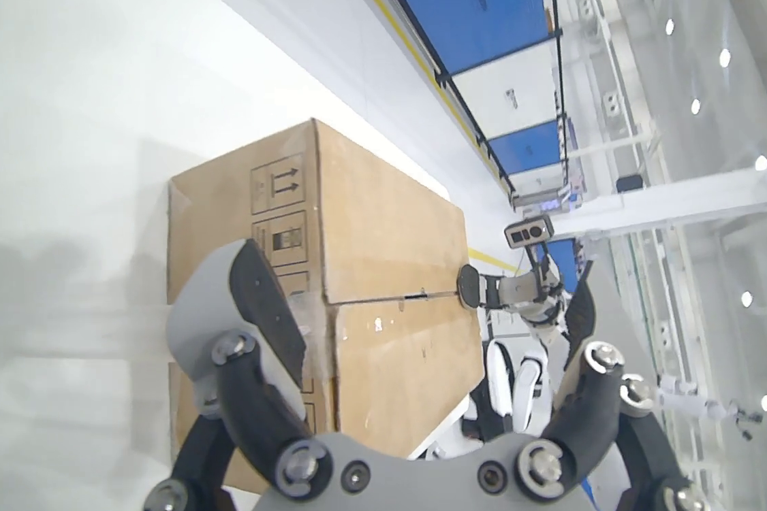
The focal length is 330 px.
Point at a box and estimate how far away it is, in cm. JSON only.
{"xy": [367, 252], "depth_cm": 24.1}
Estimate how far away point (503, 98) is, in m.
3.38
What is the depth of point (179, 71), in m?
0.29
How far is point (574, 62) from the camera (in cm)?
518.3
